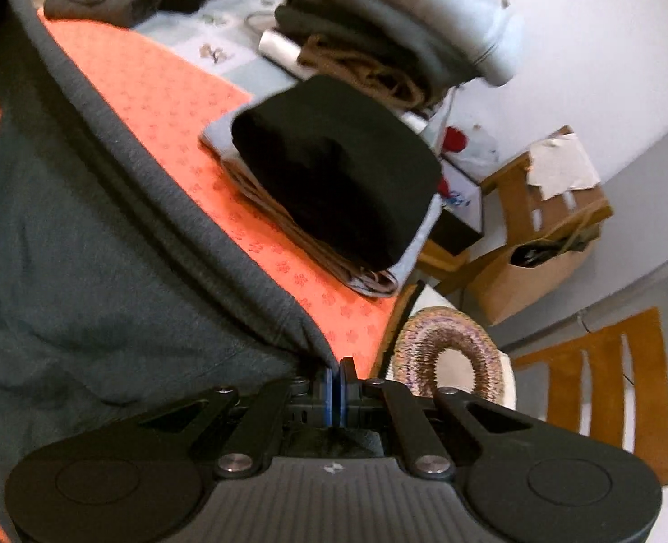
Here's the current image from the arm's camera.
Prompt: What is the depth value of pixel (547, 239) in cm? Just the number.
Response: 69.0

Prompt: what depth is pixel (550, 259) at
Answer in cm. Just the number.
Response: 65.9

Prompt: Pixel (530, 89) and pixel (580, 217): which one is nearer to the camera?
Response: pixel (580, 217)

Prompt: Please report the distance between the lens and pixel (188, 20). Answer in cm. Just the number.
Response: 40.0

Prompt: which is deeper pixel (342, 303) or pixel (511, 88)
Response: pixel (511, 88)

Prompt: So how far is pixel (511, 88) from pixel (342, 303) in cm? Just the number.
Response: 101.5

